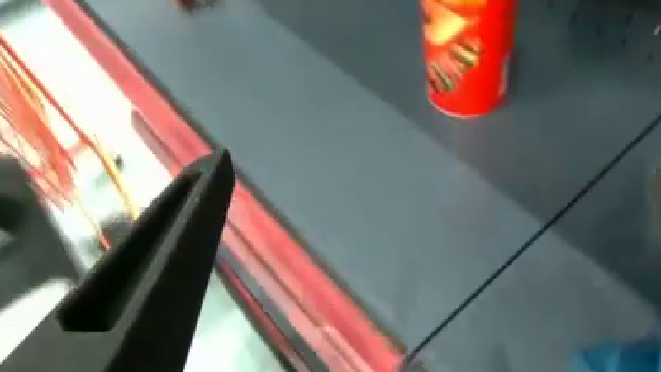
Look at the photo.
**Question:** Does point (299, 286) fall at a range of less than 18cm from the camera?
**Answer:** No

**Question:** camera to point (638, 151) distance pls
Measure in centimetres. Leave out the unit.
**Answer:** 37.4

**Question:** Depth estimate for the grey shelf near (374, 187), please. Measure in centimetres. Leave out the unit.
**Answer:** 40.6

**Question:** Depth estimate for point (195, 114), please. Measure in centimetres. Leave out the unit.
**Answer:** 49.4

